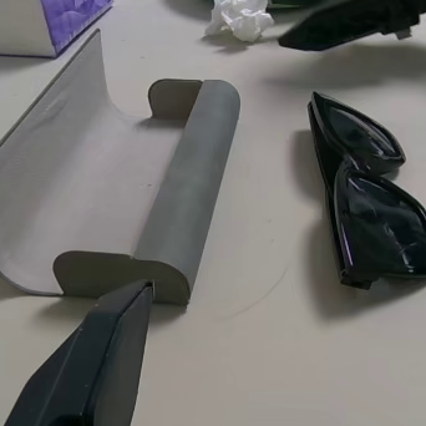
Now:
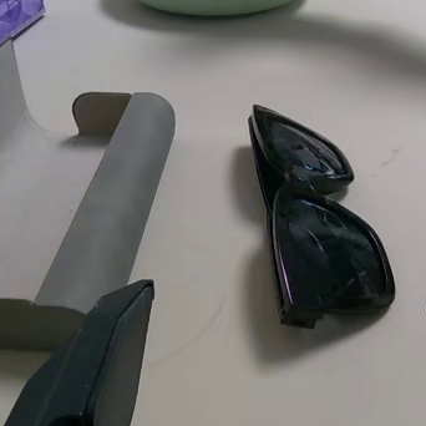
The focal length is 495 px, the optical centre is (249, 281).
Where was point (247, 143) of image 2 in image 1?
[306, 127]
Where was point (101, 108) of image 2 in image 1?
[175, 94]
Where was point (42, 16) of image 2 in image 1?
[111, 7]
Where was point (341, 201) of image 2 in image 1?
[394, 180]
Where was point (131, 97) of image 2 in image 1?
[202, 84]
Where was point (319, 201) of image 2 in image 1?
[375, 179]
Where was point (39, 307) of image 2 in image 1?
[138, 261]
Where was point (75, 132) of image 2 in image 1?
[149, 115]
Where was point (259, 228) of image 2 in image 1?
[319, 202]
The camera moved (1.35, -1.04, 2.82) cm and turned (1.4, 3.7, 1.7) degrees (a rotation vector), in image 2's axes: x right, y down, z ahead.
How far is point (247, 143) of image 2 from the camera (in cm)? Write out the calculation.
Match in image 1: (306, 127)
Lens distortion: small
With the camera's turn undone = (306, 127) rotated by (-1.4, -3.7, -1.7) degrees = (269, 140)
Shift in x = 269 − 247 = 22 px
Pixels from centre = 269 − 249 = 20 px
Depth = (focal length × move right − pixels from centre × move ahead) / shift = (495 × 1.35 − 20 × 2.82) / 22 = (668.25 − 56.4) / 22 = 611.85 / 22 = 27.8 cm
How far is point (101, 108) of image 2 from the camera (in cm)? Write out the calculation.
Match in image 1: (175, 94)
Lens distortion: small
With the camera's turn undone = (175, 94) rotated by (-1.4, -3.7, -1.7) degrees = (137, 108)
Shift in x = 137 − 101 = 36 px
Pixels from centre = 137 − 249 = -112 px
Depth = (focal length × move right − pixels from centre × move ahead) / shift = (495 × 1.35 − (-112) × 2.82) / 36 = (668.25 − (-315.84)) / 36 = 984.09 / 36 = 27.3 cm
